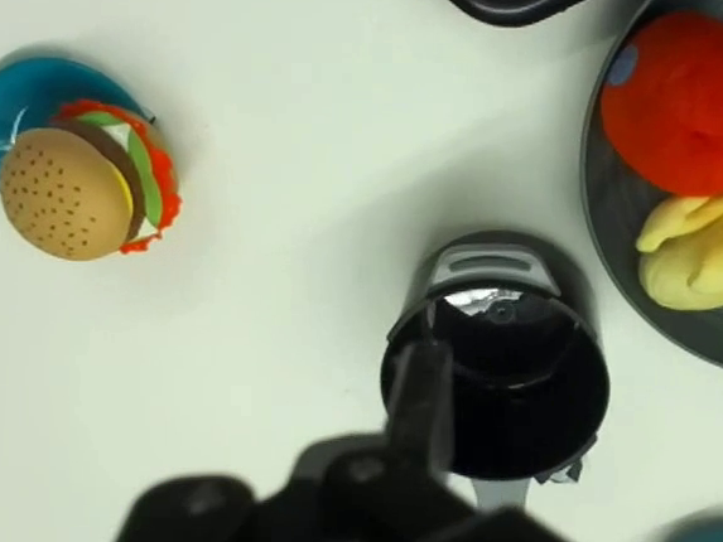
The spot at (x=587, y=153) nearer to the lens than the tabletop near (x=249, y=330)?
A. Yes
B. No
A
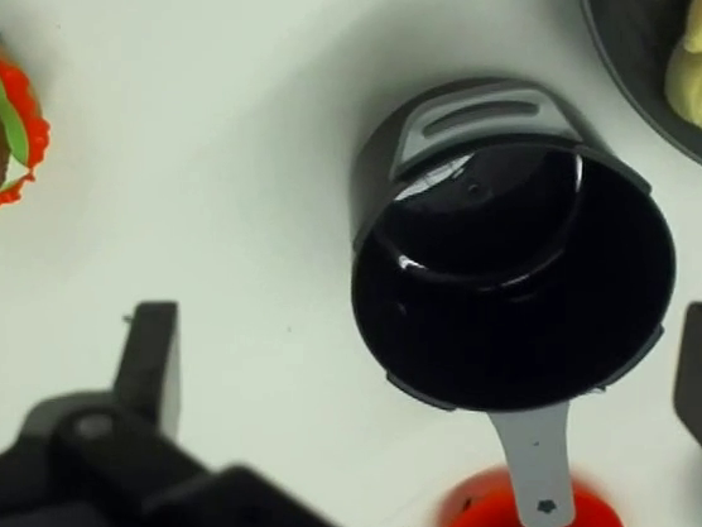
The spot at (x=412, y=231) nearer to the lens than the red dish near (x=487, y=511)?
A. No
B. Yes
B
